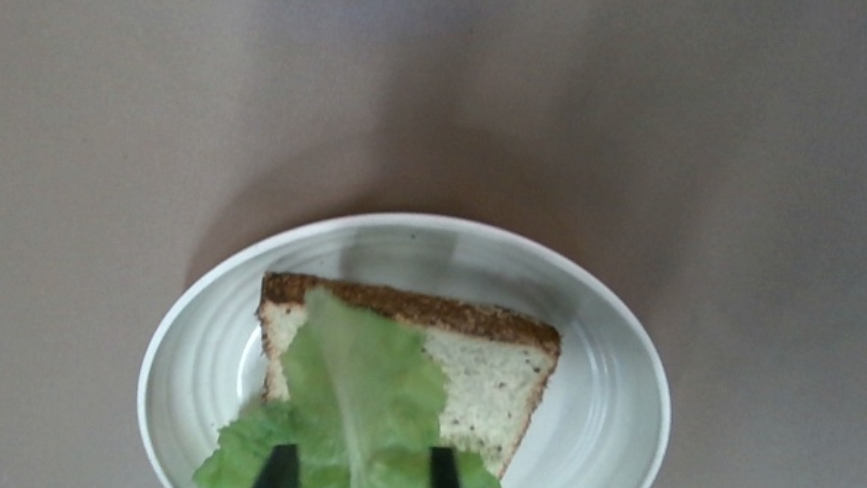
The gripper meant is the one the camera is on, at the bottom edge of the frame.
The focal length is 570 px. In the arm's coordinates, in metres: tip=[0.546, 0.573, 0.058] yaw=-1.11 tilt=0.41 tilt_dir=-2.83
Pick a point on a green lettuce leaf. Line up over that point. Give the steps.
Green lettuce leaf: at (362, 409)
Going straight down, the gripper lands at: (366, 480)
Gap right in the picture ~ -0.001 m
Gap up in the picture ~ 0.021 m
Picture right, in the arm's axes = (cos(yaw), sin(yaw)) = (cos(-1.11), sin(-1.11)) = (0.445, -0.896)
Picture up, in the arm's axes = (-sin(yaw), cos(yaw)) = (0.896, 0.445)
Move = gap right * picture right + gap up * picture up = -0.001 * (0.445, -0.896) + 0.021 * (0.896, 0.445) = (0.018, 0.010) m
Goal = tip + move = (0.546, 0.573) + (0.018, 0.010) = (0.564, 0.583) m
Length of the move = sqrt(0.018**2 + 0.010**2) = 0.021 m
Lined up before the move (within 0.02 m)? 0.021 >= 0.02, so no
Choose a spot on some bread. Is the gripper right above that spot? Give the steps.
Bread: at (495, 352)
Going straight down, the gripper lands at: (366, 480)
Gap right in the picture ~ 0.042 m
Gap up in the picture ~ 0.010 m
Picture right, in the arm's axes = (cos(yaw), sin(yaw)) = (cos(-1.11), sin(-1.11)) = (0.445, -0.896)
Picture up, in the arm's axes = (-sin(yaw), cos(yaw)) = (0.896, 0.445)
Move = gap right * picture right + gap up * picture up = 0.042 * (0.445, -0.896) + 0.010 * (0.896, 0.445) = (0.028, -0.033) m
Goal = tip + move = (0.546, 0.573) + (0.028, -0.033) = (0.574, 0.540) m
Length of the move = sqrt(0.028**2 + (-0.033)**2) = 0.043 m
Lined up (within 0.02 m)? 0.043 >= 0.02, so no
